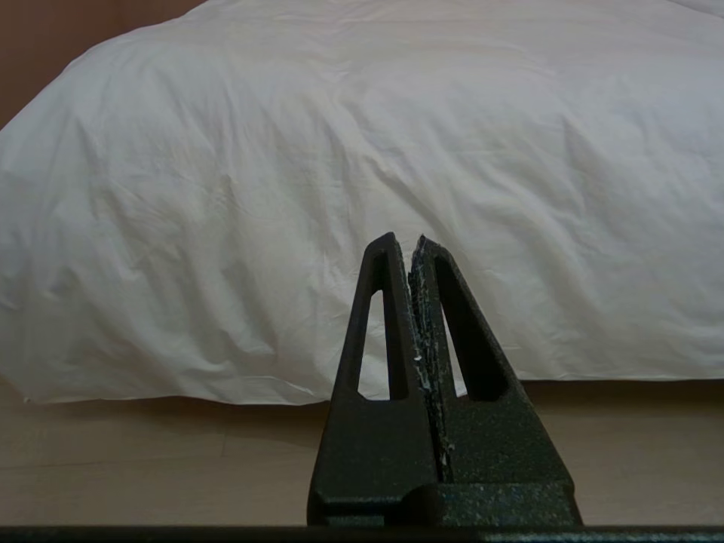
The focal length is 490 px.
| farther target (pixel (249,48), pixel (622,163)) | pixel (249,48) |
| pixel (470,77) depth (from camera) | 65 centimeters |
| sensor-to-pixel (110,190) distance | 63 centimeters |
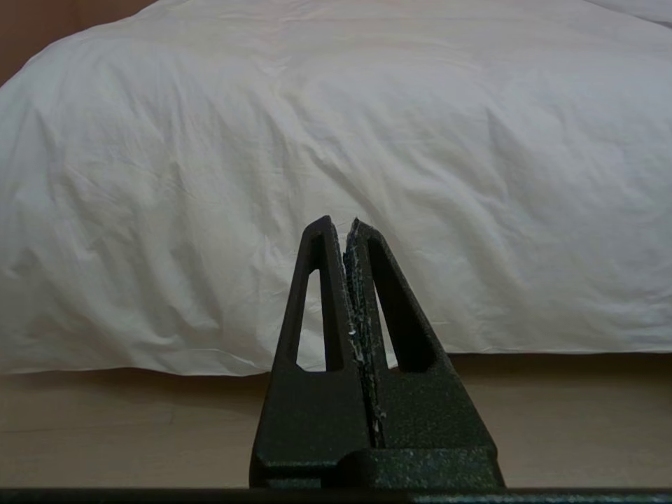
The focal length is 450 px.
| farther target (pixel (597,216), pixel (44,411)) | pixel (44,411) |
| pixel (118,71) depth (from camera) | 64 centimeters |
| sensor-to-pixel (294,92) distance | 63 centimeters |
